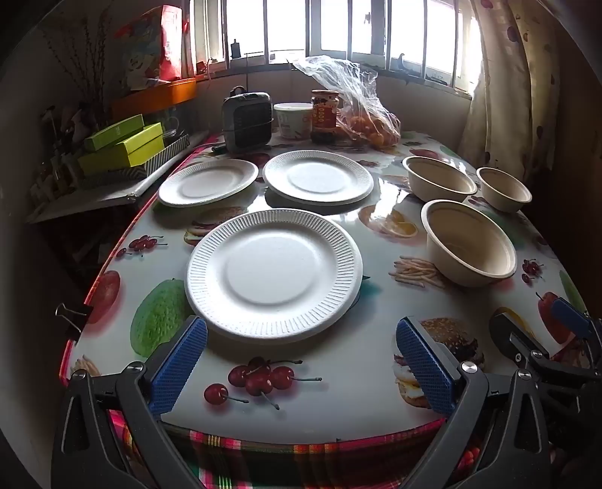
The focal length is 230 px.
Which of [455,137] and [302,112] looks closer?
[302,112]

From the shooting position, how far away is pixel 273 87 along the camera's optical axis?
641 millimetres

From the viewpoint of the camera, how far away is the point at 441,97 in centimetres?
59.5

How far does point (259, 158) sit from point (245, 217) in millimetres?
229

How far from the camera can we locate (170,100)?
1.640 feet

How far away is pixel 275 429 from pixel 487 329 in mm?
211

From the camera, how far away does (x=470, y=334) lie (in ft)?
0.54

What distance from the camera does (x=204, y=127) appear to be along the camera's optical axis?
2.361 feet

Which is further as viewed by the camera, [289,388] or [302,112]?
[302,112]

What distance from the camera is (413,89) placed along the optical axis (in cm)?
59.4

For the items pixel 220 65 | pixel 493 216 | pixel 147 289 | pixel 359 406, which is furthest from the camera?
pixel 220 65

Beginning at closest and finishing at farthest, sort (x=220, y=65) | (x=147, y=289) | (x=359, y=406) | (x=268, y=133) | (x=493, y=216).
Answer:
(x=359, y=406) → (x=147, y=289) → (x=493, y=216) → (x=268, y=133) → (x=220, y=65)

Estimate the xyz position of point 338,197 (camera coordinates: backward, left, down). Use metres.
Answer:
(-0.316, -0.055, -0.077)

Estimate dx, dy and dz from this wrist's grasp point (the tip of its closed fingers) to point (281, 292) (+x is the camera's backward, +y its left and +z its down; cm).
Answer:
(-7.9, 1.6, 0.1)

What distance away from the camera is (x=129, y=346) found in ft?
0.53

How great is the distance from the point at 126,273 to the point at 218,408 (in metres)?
0.20

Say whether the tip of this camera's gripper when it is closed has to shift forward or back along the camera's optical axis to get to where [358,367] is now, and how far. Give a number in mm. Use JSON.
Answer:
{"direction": "forward", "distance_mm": 26}

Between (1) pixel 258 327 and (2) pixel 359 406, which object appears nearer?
(2) pixel 359 406

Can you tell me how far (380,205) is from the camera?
312 millimetres

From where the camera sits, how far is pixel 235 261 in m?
0.24

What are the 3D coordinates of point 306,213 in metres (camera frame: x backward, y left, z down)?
(-0.277, -0.009, -0.047)

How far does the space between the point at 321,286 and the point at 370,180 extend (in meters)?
0.22

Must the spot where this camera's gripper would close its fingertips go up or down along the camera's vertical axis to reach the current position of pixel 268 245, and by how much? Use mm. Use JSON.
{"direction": "up", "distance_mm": 43}

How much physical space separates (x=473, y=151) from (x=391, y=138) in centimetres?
46.4

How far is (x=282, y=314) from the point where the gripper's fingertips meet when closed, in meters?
0.06

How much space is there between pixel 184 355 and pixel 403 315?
177 millimetres

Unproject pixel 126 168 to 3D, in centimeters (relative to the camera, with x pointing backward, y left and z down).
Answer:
(-42.0, 41.9, -20.4)
